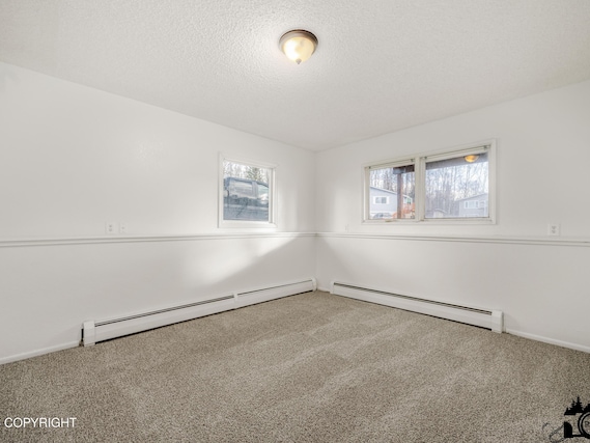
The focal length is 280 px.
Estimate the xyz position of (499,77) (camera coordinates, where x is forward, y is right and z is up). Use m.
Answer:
(2.41, 1.78, 1.25)

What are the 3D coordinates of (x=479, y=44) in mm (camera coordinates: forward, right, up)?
(1984, 1320, 1268)

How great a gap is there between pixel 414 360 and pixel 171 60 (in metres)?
3.08

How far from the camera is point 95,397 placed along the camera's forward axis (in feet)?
5.66

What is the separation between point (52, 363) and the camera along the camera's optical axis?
215 cm

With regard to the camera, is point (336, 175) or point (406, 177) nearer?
point (406, 177)

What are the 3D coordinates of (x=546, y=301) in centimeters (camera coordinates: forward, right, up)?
(260, 236, -75)

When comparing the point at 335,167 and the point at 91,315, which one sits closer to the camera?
the point at 91,315

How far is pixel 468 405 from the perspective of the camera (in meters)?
1.66

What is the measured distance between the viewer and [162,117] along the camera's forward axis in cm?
309

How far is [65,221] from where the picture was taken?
248cm

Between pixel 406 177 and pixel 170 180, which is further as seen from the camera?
pixel 406 177

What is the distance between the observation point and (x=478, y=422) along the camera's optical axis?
1.52m

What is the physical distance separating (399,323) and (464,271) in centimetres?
94

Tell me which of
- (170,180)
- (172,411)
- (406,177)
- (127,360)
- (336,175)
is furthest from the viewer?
(336,175)

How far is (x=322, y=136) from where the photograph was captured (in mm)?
4059

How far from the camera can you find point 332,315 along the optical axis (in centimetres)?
331

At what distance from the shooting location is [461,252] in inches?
124

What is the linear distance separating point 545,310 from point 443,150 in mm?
1936

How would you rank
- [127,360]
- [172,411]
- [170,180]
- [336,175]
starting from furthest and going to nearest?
[336,175] > [170,180] > [127,360] > [172,411]

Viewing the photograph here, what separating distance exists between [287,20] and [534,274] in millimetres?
3097

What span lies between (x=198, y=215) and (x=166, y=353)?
1.60 meters

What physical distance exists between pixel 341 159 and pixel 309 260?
5.78 ft
